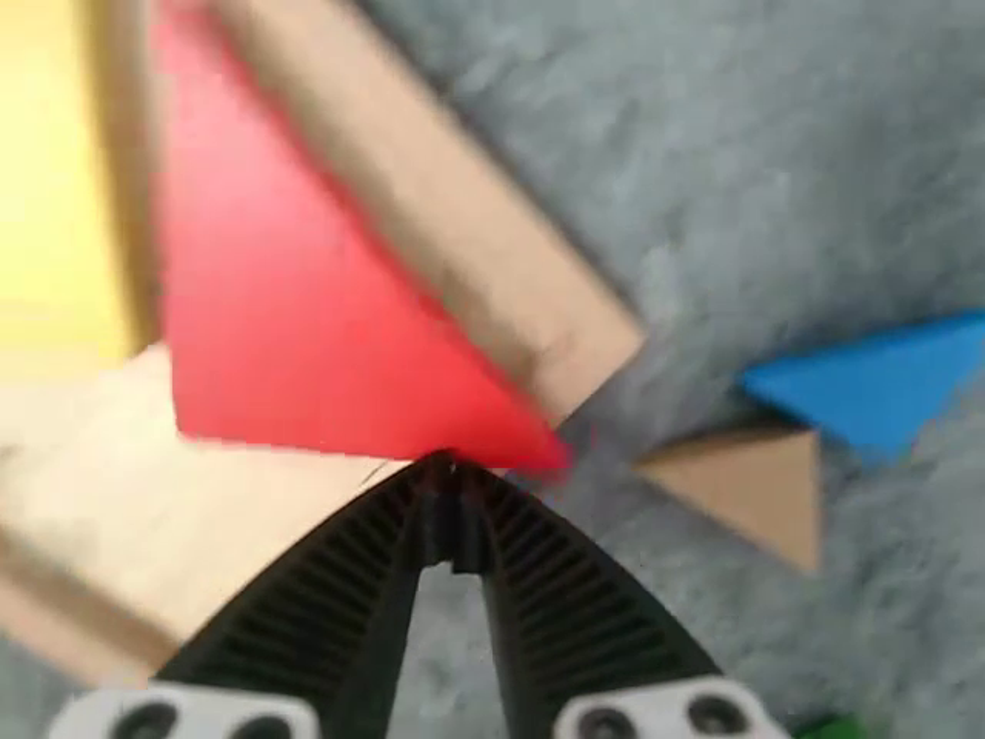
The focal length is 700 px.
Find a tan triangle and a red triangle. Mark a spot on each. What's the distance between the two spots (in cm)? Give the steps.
Tan triangle: pixel (747, 479), depth ~ 13.2 cm
Red triangle: pixel (294, 324), depth ~ 11.8 cm
Offset in the image plane ~ 8.6 cm
Depth offset = 13.2 - 11.8 = 1.4 cm
Total distance = sqrt(offset in the image plane**2 + depth offset**2) = sqrt(8.6**2 + 1.4**2) = 8.7 cm
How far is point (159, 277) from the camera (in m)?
0.119
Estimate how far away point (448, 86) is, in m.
0.112
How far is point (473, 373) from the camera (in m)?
0.122
